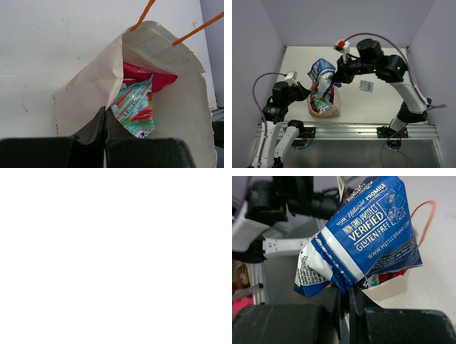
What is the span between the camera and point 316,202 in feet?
0.97

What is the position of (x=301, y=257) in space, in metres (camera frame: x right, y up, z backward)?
(-0.037, 0.004, -0.113)

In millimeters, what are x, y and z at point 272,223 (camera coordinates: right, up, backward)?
(-174, 91, -321)

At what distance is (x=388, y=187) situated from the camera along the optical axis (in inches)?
3.92

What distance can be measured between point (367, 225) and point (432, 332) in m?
0.08

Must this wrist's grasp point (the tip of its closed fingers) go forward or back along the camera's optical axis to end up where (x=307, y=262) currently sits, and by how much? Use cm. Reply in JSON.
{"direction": "back", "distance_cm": 4.0}

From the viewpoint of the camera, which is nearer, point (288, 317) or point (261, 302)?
point (288, 317)

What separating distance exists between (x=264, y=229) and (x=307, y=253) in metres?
0.31

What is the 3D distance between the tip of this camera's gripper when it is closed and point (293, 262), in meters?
0.65

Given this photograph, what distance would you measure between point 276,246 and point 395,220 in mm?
470

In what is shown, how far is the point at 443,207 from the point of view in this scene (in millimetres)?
542

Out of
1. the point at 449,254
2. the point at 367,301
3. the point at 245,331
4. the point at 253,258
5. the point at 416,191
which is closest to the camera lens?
the point at 245,331

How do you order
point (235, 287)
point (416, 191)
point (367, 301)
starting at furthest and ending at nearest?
1. point (235, 287)
2. point (416, 191)
3. point (367, 301)

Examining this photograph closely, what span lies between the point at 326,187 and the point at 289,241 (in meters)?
0.34

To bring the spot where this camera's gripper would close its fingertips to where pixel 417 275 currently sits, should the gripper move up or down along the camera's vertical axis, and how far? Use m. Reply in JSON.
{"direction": "down", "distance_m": 0.033}

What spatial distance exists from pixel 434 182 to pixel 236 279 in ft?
6.80

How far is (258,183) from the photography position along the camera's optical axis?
284mm

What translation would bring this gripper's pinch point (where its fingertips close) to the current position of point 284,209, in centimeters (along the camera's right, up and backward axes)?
(-13.2, 13.0, -14.3)

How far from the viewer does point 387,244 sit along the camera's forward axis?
0.347ft

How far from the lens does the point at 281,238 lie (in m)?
0.81

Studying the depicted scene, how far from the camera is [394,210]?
0.336ft

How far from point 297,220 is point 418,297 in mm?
714

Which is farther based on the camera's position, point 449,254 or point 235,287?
point 235,287

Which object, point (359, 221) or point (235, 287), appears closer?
point (359, 221)

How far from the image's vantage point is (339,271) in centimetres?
10.4

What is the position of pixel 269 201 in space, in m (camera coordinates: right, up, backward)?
(-0.157, 0.123, -0.277)

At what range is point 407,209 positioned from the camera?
108mm
